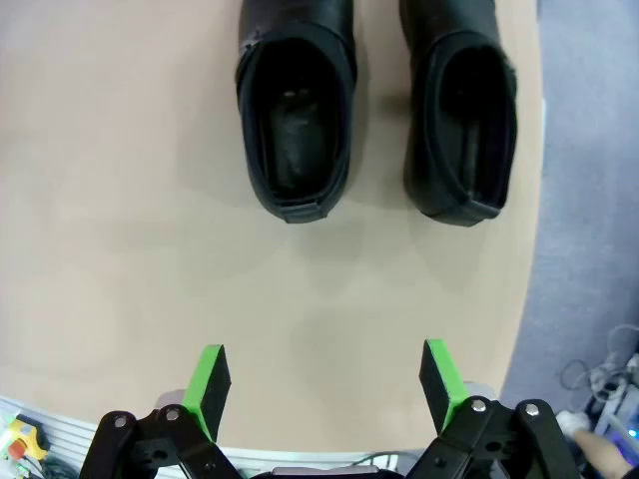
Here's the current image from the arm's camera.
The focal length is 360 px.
What is the distance between the camera and the point at (281, 109)?
Answer:
Roughly 287 mm
Depth to the point at (71, 263), please.
Answer:
Roughly 324 mm
Check whether the distance from the camera to the point at (126, 63) exceeds 680 mm. Return a boolean.
Answer:
False
I'd like the distance from the camera to the point at (174, 206).
Answer:
Roughly 310 mm
Find the real distance, not the image one, between the point at (174, 206) and the point at (126, 63).
Answer:
Roughly 147 mm
Depth of the point at (156, 297) from the viewer?
Answer:
Roughly 332 mm
What's the depth to the point at (119, 256)?
Answer:
Roughly 322 mm
